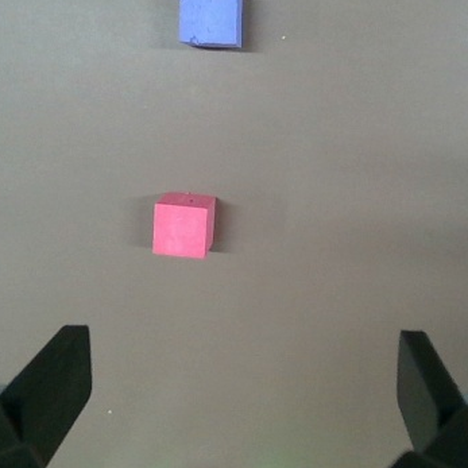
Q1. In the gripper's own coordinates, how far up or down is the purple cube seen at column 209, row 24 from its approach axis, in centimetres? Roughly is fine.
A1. up 17 centimetres

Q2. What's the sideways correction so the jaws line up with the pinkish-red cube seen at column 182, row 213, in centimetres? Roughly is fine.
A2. left 10 centimetres

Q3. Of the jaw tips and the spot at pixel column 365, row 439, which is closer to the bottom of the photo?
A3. the spot at pixel column 365, row 439

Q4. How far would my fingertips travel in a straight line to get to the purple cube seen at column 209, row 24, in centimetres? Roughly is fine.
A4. about 44 centimetres

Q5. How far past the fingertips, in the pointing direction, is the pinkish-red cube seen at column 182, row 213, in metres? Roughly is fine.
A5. about 0.41 metres

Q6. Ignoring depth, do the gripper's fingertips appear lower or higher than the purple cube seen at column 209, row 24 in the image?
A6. lower

